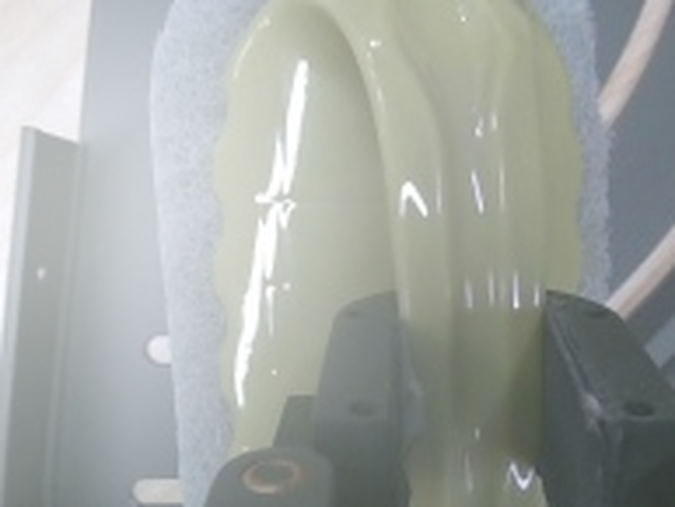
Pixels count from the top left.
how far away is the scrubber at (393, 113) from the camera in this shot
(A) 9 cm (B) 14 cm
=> A
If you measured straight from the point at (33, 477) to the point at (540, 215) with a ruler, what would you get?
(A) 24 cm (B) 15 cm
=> B
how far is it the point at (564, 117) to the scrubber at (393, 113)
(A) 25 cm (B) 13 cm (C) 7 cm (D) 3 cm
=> D
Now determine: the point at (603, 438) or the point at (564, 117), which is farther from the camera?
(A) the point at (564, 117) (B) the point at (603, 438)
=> A
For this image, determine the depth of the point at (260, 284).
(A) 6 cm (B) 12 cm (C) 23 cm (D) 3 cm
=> B
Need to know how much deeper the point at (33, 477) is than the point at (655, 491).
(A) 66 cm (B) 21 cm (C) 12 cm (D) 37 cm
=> C
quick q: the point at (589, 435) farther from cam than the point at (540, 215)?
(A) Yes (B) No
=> B
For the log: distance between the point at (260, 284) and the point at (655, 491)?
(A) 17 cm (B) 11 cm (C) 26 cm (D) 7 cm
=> D
